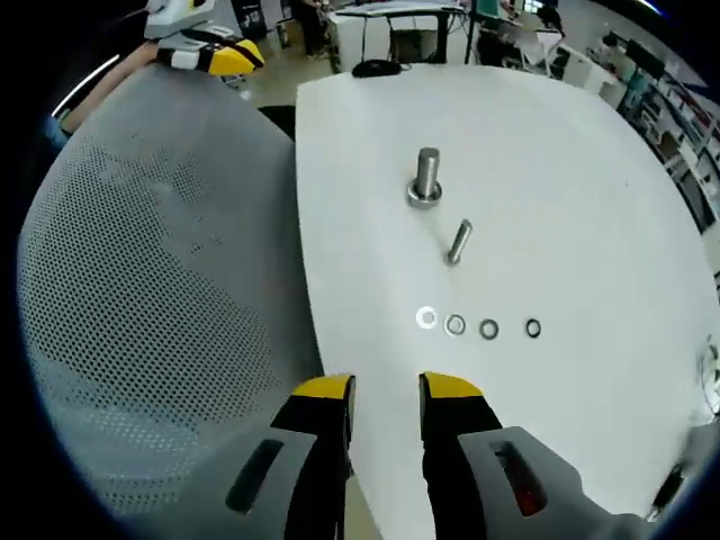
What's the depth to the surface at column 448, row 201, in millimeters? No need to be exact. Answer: 245
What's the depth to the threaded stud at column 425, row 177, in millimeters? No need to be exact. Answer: 207
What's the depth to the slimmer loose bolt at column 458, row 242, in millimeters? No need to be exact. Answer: 185
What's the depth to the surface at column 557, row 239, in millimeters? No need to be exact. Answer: 218
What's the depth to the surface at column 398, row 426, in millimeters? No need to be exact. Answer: 164
